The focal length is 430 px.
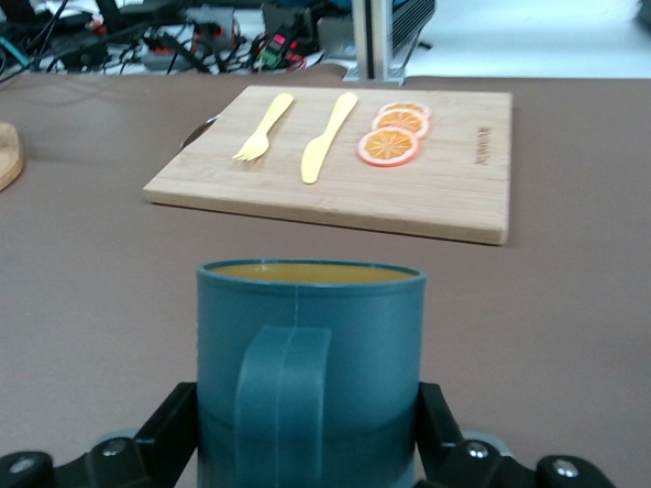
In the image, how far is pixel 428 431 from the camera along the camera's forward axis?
130 mm

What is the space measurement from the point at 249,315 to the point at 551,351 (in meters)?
0.215

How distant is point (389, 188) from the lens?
0.365 meters

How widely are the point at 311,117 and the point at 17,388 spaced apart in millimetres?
363

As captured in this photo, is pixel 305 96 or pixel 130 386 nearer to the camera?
pixel 130 386

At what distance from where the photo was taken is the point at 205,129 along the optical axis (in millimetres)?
524

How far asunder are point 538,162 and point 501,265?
0.147 m

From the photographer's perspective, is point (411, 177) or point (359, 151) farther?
point (359, 151)

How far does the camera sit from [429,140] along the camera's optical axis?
1.364ft

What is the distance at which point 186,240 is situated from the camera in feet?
1.222

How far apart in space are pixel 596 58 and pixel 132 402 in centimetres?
69.2

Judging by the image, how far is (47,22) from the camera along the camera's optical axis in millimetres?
873

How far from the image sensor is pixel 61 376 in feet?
0.923

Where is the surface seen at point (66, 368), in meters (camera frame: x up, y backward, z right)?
(-0.084, -0.285, -0.174)

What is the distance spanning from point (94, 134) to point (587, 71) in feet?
2.147

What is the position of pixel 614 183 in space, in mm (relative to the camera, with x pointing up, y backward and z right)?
(53, -361, 249)

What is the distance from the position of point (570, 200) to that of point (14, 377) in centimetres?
43.6

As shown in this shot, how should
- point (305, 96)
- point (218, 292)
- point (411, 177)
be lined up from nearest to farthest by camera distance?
point (218, 292), point (411, 177), point (305, 96)

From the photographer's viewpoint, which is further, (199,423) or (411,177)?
(411,177)

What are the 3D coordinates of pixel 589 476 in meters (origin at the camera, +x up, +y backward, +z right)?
(-0.054, -0.095, 0.061)

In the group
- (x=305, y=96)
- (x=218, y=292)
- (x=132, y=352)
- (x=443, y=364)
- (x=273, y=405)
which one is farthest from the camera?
(x=305, y=96)

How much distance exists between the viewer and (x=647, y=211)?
33.0cm

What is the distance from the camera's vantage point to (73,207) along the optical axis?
434mm
